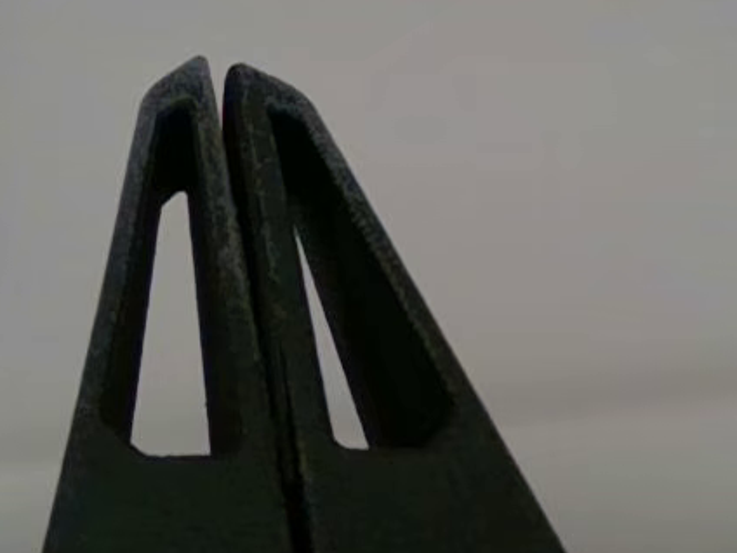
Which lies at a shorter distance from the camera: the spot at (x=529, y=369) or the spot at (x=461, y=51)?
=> The spot at (x=529, y=369)
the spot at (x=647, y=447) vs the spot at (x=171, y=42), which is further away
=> The spot at (x=171, y=42)
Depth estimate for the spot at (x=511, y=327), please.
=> Approximately 0.219 meters
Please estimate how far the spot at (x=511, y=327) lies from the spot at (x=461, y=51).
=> Approximately 0.069 meters
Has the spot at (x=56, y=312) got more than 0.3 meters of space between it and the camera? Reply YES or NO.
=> NO
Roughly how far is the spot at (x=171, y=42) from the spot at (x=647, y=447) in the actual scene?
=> Approximately 0.128 meters
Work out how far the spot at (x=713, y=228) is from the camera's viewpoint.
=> Approximately 0.236 meters
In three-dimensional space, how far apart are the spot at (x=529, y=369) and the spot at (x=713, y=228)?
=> Approximately 0.051 meters
